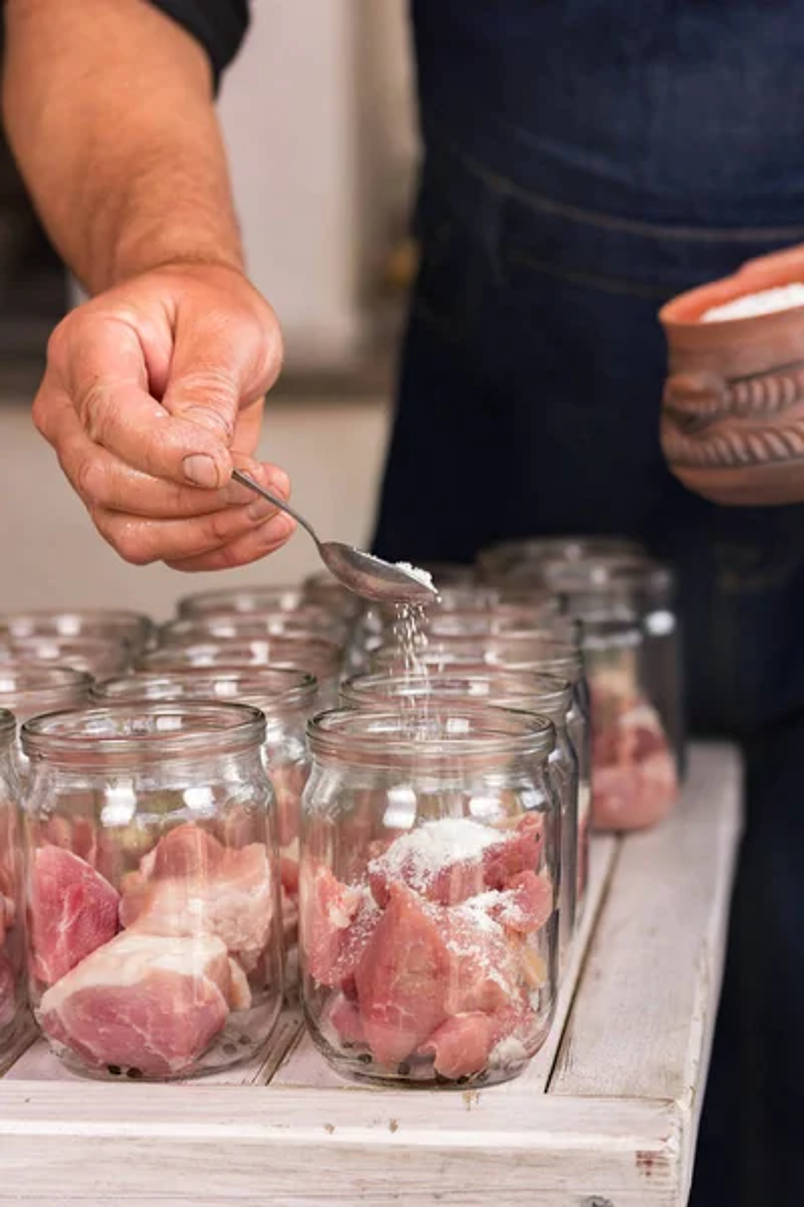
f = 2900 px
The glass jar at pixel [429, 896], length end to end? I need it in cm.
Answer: 12.3cm.
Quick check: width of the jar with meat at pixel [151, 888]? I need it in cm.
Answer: 8.4cm.
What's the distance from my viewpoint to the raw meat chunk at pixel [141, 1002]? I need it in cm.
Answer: 94.8cm.
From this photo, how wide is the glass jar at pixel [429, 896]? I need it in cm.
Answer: 8.4cm.
